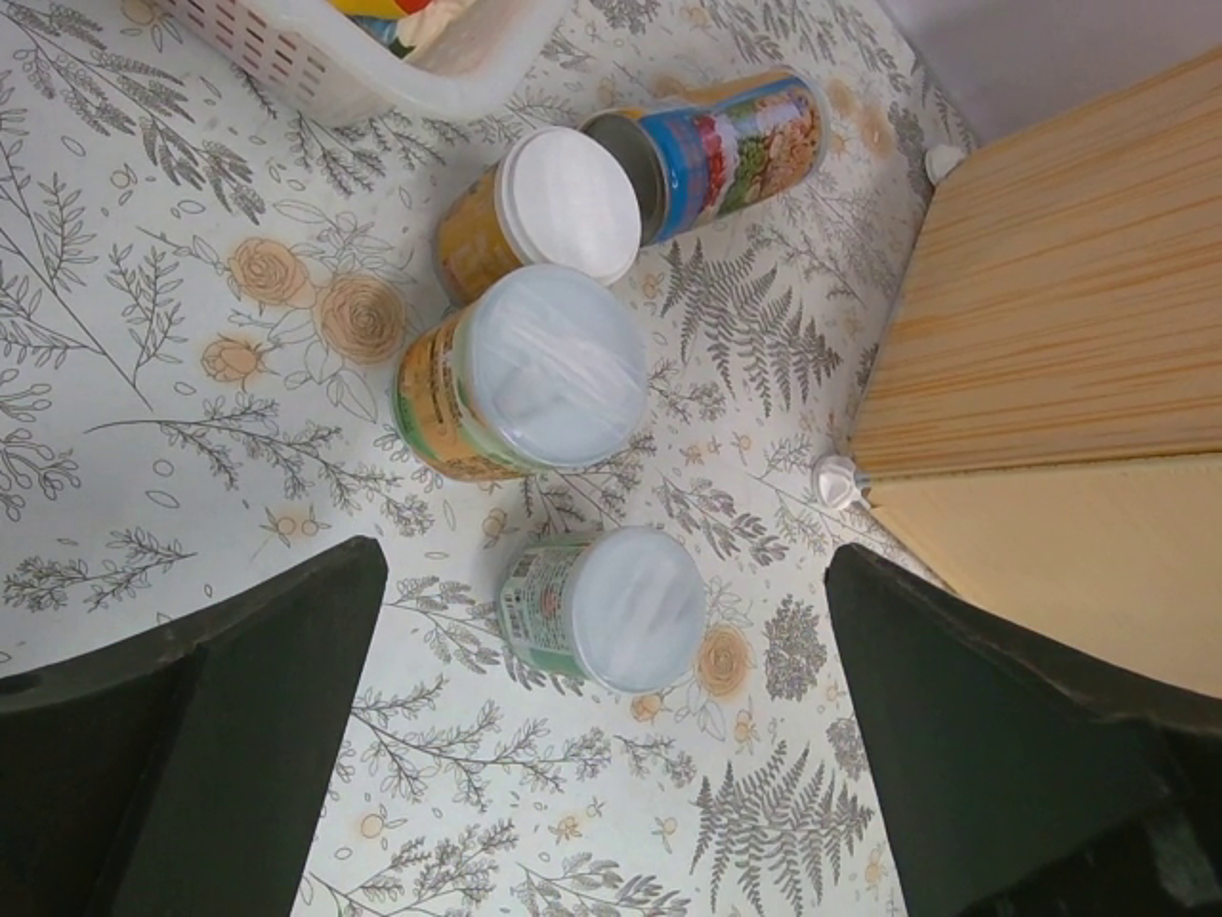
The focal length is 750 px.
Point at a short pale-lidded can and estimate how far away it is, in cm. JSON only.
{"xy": [527, 383], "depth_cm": 26.1}
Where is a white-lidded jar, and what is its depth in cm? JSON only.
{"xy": [600, 606], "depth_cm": 29.1}
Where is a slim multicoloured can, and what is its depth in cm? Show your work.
Position in the image: (715, 151)
Endpoints: (693, 91), (739, 208)
Apparent size = sqrt((739 - 693)**2 + (208 - 91)**2) = 126 px
Physical size ~ 6.3 cm
Depth = focal length * physical size / apparent size = 750 * 6.3 / 126 = 37.5 cm
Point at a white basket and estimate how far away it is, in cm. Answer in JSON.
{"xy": [455, 85], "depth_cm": 23.2}
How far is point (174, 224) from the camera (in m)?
0.276
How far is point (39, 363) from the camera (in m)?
0.248
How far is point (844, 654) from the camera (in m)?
0.141
